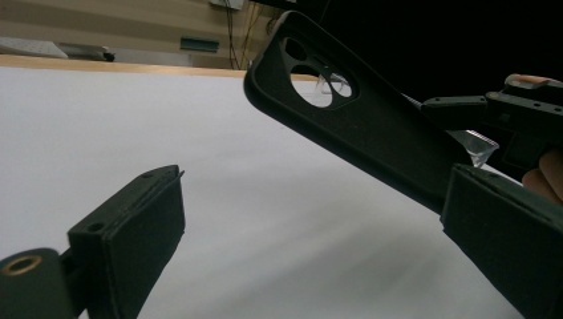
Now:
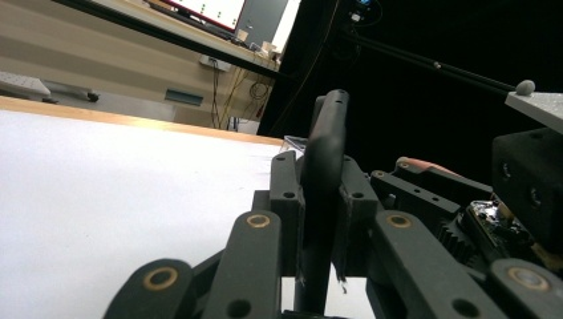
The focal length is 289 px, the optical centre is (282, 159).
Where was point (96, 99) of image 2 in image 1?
[112, 58]
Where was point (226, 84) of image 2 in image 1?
[241, 24]
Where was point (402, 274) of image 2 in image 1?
on the gripper
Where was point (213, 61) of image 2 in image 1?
[224, 1]
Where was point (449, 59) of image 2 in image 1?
out of view
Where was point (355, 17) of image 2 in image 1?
out of view
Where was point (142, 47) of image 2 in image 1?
out of view
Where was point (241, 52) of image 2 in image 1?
out of view
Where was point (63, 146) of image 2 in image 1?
[95, 100]
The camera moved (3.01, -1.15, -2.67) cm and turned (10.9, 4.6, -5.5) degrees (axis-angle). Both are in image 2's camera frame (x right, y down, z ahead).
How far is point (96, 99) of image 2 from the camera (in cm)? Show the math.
Match in image 1: (112, 58)
Lens distortion: small
With the camera's turn undone = (112, 58) rotated by (-10.9, -4.6, 5.5) degrees = (97, 96)
Parallax in y = 96 − 99 = -3 px, too small to triangulate
Depth ≈ 193.4 cm
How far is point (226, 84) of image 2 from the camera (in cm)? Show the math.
Match in image 1: (241, 24)
Lens distortion: small
With the camera's turn undone = (241, 24) rotated by (-10.9, -4.6, 5.5) degrees = (231, 81)
Parallax in x = 231 − 226 = 5 px, too small to triangulate
Depth ≈ 169.9 cm
